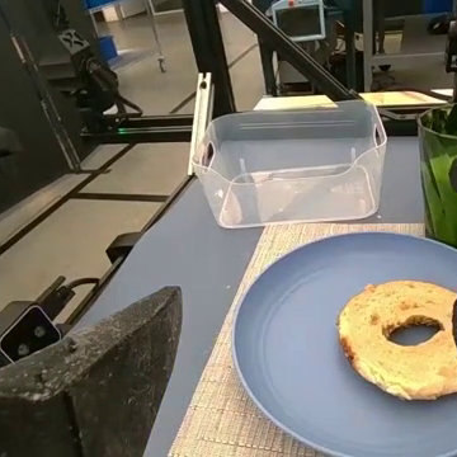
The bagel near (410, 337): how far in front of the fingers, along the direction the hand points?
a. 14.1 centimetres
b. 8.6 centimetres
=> a. 14.1 centimetres
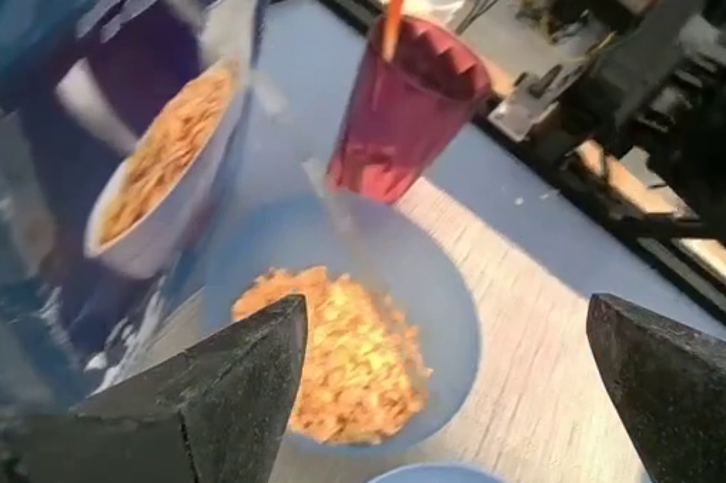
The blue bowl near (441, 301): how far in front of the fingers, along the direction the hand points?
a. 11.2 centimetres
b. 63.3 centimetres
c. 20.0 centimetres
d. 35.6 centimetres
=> c. 20.0 centimetres
